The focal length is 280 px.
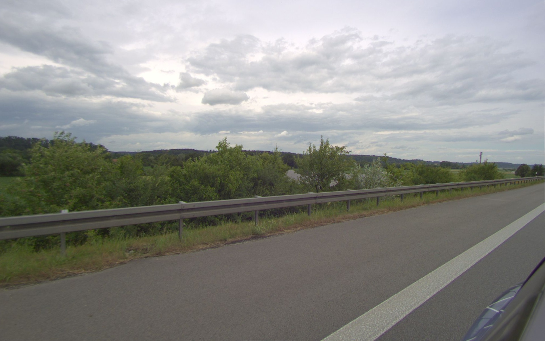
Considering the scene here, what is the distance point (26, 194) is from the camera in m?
7.13

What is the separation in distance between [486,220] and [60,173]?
11.7 meters

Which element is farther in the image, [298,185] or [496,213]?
[298,185]

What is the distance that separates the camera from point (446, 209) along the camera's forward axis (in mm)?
10035

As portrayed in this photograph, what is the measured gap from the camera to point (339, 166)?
15.5 metres

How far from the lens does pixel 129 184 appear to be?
742 centimetres

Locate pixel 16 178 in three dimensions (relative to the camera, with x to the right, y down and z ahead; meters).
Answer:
(-6.26, 0.28, 7.01)

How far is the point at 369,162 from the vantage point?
17795mm

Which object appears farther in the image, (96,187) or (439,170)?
(439,170)

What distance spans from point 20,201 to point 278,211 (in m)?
8.02

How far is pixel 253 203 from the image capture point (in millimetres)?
6685

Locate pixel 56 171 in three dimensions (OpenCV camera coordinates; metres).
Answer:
(-5.11, 0.09, 6.77)

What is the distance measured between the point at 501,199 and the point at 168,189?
1501 cm

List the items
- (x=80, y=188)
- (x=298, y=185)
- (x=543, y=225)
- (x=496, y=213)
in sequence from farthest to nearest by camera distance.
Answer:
1. (x=298, y=185)
2. (x=496, y=213)
3. (x=543, y=225)
4. (x=80, y=188)

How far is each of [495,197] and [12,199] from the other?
19278 mm

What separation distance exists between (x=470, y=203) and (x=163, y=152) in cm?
1245

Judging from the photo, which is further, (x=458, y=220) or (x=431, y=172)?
(x=431, y=172)

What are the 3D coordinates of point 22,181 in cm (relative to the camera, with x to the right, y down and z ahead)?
(-628, 35, 717)

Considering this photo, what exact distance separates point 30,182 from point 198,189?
14.3 ft

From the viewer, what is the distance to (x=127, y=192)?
26.5ft

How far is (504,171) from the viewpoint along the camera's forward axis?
33.5m

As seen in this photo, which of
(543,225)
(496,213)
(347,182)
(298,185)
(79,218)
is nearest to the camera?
(79,218)

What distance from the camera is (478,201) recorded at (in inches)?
497
